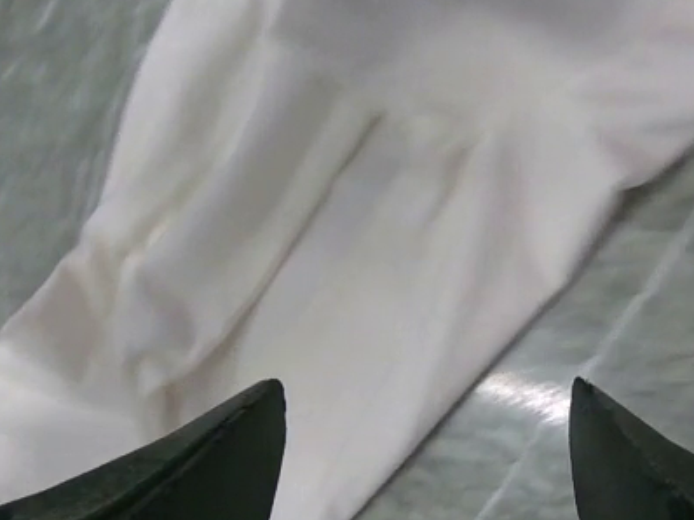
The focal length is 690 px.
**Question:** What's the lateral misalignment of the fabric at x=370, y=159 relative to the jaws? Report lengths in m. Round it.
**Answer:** 0.03 meters to the left

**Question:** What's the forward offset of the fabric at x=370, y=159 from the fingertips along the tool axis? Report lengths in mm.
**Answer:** about 161 millimeters

